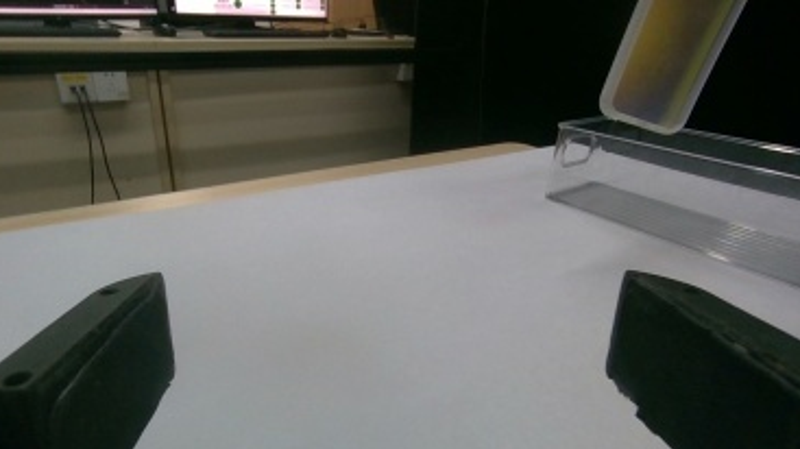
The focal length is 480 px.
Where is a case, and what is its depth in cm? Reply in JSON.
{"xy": [668, 53], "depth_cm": 30.8}
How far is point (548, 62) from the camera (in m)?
1.19
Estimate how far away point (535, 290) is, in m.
0.32
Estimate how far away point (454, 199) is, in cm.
46.5
